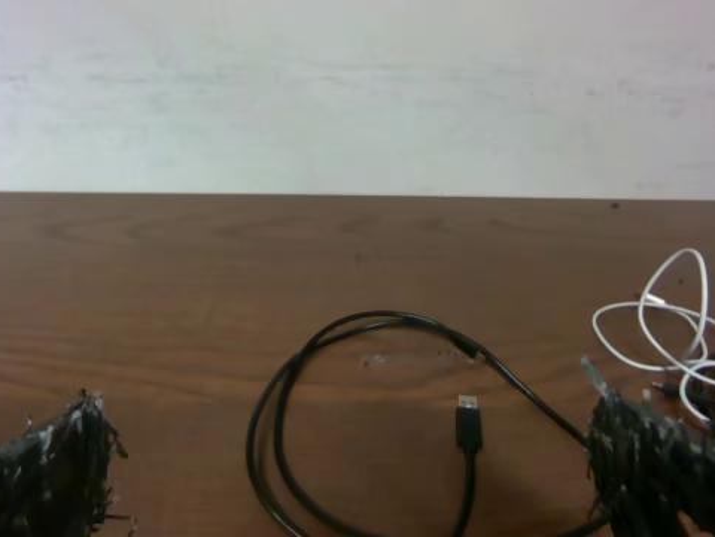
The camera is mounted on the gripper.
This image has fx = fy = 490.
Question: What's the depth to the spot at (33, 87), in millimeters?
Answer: I'd estimate 530 millimeters.

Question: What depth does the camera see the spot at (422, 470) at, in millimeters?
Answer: It's roughly 279 millimeters from the lens.

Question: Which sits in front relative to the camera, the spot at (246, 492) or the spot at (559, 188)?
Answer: It looks like the spot at (246, 492) is nearer.

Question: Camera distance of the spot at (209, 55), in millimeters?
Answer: It's roughly 522 millimeters from the lens.

